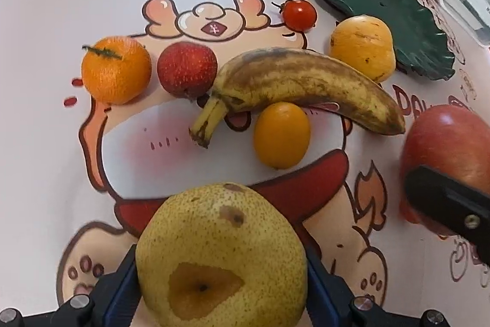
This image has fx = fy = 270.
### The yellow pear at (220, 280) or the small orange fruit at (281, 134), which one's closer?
yellow pear

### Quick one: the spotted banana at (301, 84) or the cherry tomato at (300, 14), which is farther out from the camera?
cherry tomato

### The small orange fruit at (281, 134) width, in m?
0.031

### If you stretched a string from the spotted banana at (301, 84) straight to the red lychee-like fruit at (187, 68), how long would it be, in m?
0.064

